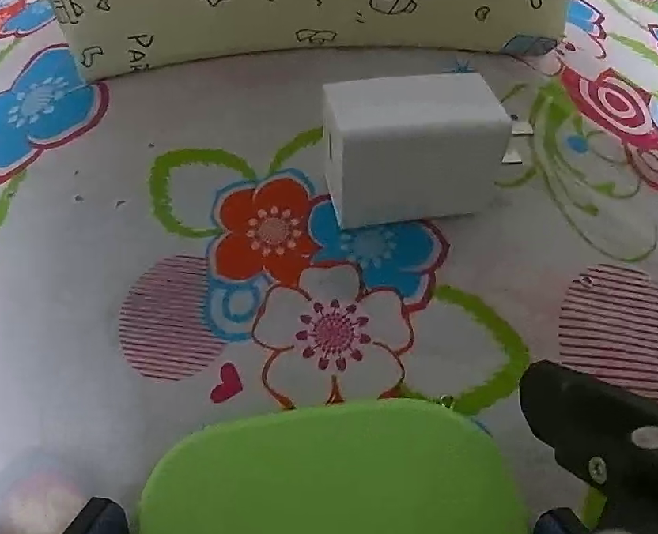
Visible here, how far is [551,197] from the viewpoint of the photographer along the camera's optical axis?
0.503 ft

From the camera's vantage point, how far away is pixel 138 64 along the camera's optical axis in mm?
183

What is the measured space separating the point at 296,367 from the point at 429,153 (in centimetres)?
6.5

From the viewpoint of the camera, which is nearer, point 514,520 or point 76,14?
point 514,520

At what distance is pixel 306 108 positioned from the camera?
17.3cm

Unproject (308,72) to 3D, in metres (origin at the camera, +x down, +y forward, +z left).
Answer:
(-0.079, 0.185, 0.008)

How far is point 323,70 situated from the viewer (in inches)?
7.28

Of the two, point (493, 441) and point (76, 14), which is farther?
point (76, 14)

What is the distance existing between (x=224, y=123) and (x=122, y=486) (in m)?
0.125

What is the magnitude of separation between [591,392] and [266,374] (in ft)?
0.256

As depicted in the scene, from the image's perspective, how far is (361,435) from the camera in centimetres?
10.5

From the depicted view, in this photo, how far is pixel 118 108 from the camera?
0.178 m

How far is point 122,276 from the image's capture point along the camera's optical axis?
0.137 meters

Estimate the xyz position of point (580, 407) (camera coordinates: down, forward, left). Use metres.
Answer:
(0.026, 0.084, -0.050)

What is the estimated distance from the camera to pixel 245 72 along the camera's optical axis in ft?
0.609

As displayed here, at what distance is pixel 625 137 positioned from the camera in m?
0.175

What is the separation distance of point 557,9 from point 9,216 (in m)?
0.227

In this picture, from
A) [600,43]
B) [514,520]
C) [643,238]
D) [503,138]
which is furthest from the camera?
[600,43]

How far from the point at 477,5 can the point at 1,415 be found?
21.9 centimetres

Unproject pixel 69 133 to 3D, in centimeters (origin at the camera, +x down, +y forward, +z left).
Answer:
(-5.9, 17.3, 10.3)

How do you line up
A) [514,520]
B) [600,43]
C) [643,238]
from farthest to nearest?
[600,43], [643,238], [514,520]

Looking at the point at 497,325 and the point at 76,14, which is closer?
the point at 497,325

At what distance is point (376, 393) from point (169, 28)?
157 mm
